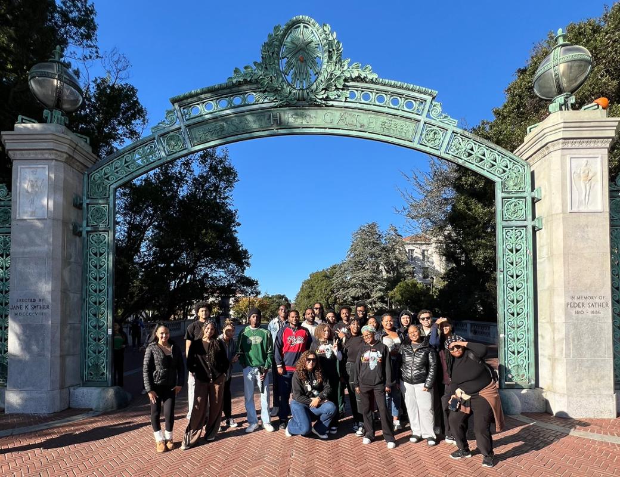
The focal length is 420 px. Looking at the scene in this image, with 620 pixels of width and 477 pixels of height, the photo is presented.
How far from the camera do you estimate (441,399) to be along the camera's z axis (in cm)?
570

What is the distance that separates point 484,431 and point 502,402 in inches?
93.9

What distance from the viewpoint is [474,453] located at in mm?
5219

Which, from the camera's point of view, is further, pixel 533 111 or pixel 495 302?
pixel 495 302

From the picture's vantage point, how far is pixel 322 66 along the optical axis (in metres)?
7.98

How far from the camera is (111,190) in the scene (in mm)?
7992

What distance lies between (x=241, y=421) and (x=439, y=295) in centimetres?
1896

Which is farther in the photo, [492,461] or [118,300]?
[118,300]

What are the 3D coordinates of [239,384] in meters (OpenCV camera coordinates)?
(-1.73, 3.61, 10.37)

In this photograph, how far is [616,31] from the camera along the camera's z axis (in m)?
12.8

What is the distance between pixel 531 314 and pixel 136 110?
52.7 ft

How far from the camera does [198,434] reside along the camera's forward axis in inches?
222

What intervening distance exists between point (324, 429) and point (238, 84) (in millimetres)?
6186

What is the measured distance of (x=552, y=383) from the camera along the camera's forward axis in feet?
22.7

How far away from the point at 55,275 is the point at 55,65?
373cm

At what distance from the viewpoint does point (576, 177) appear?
6.93m

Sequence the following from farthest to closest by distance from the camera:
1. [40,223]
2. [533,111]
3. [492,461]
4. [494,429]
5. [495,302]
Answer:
[495,302]
[533,111]
[40,223]
[494,429]
[492,461]

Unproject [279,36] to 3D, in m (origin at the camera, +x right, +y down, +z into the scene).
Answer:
(-0.58, -3.80, 7.91)

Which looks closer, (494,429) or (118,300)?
(494,429)

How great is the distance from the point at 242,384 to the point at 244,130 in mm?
6097

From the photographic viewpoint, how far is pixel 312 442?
18.6 feet

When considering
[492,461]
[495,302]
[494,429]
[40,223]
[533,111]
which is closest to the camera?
[492,461]

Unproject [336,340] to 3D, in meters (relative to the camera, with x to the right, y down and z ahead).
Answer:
(0.42, 1.61, 6.62)
